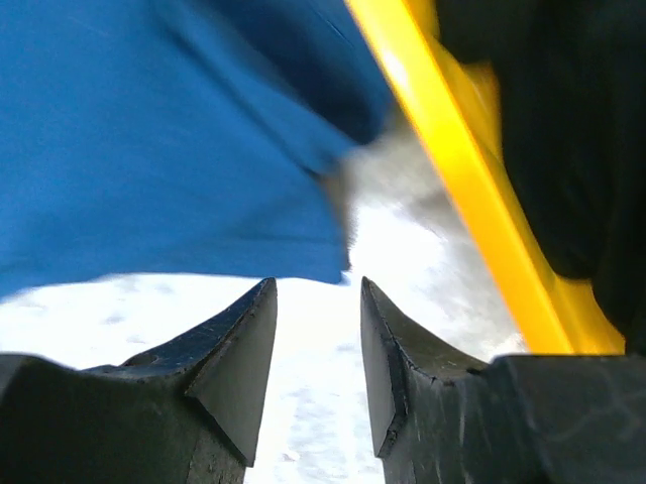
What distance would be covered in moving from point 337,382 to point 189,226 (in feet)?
0.428

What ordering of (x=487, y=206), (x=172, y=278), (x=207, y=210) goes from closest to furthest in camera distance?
(x=487, y=206) < (x=207, y=210) < (x=172, y=278)

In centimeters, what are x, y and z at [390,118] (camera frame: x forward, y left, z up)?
(17.6, -2.6, 5.4)

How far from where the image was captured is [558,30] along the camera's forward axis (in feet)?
0.409

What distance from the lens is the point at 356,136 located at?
0.598ft

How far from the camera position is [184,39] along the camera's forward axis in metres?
0.190

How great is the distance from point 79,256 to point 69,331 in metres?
0.089

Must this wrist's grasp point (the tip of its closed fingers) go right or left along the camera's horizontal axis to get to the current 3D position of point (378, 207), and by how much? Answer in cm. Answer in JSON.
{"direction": "right", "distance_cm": 2.8}

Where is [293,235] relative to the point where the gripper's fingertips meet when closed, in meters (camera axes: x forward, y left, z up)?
(0.066, 0.015, 0.021)

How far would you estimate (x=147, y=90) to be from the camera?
212mm

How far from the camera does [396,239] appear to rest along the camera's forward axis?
196 mm

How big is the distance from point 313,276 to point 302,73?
0.105 meters

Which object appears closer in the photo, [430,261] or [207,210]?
[430,261]

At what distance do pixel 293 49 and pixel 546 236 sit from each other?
13.3 centimetres

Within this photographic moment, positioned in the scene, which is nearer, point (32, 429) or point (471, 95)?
point (32, 429)

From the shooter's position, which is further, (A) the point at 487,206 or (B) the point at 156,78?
(B) the point at 156,78

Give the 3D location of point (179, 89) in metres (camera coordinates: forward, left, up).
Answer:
(0.205, 0.079, 0.079)

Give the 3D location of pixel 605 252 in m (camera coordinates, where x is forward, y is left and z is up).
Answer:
(0.132, -0.092, -0.004)

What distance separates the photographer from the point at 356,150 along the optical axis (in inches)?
7.34

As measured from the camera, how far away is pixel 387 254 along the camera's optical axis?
20.1cm

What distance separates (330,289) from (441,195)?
81mm

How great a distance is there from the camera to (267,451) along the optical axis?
0.292 metres

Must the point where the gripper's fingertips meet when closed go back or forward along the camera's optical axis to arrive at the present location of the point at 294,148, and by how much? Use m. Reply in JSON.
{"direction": "forward", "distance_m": 0.041}

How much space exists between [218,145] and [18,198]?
6.86 inches

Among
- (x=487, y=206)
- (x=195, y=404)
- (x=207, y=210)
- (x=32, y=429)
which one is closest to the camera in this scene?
(x=32, y=429)

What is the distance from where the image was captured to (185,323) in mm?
273

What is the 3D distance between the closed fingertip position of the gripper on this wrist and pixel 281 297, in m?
0.091
